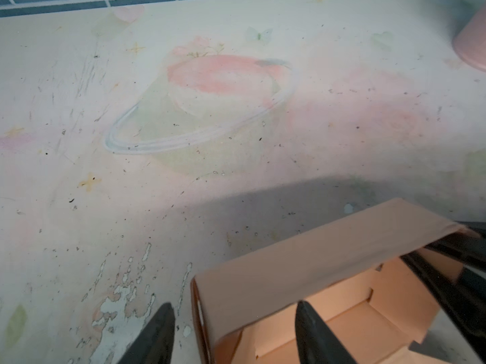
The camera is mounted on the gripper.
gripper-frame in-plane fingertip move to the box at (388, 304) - 13 centimeters right, 8 centimeters down
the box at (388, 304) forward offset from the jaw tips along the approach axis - 6 centimeters
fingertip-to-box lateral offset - 13 centimeters right
